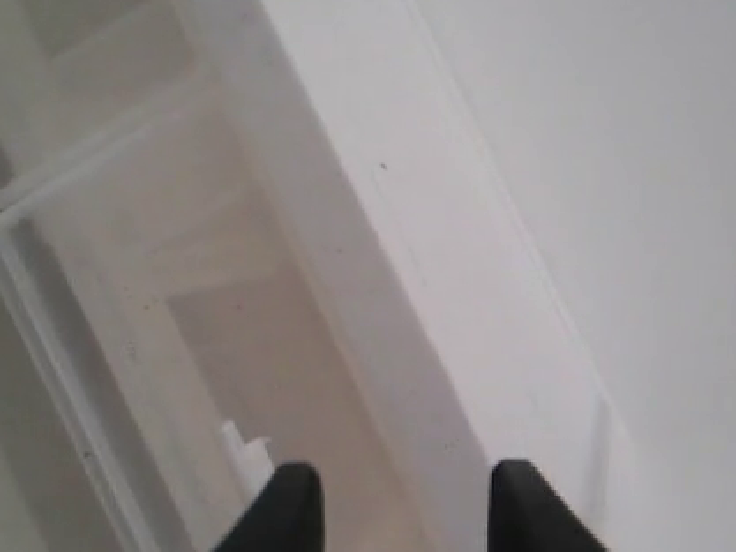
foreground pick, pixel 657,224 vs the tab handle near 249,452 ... the tab handle near 249,452
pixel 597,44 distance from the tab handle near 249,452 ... 265 millimeters
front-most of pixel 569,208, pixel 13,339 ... pixel 13,339
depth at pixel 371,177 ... 207 millimeters
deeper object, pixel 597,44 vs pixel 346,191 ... pixel 597,44
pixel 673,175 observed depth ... 385 millimeters
